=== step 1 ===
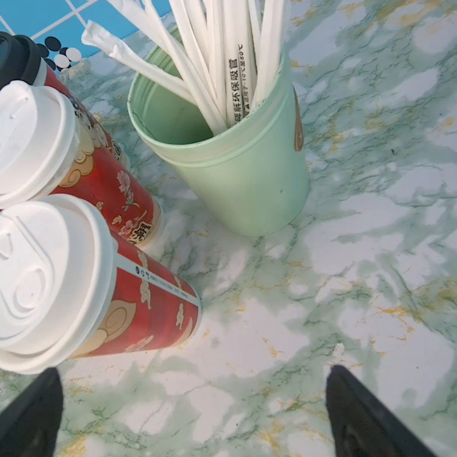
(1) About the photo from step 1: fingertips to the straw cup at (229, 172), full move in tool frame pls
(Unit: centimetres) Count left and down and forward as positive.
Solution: (-2.7, -1.4, 12.9)
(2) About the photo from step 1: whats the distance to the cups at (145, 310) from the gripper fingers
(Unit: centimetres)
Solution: 9.7
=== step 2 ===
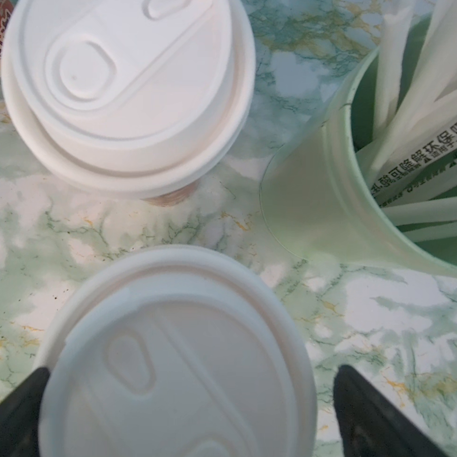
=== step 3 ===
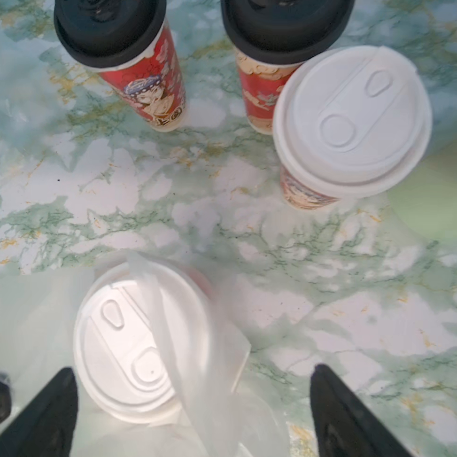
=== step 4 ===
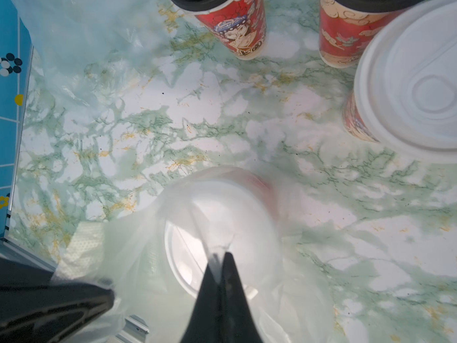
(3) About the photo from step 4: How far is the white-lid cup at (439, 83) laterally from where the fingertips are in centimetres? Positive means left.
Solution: -12.5
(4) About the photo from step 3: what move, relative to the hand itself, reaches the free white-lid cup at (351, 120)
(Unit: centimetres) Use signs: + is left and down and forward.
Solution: (-9.7, -4.6, 12.8)
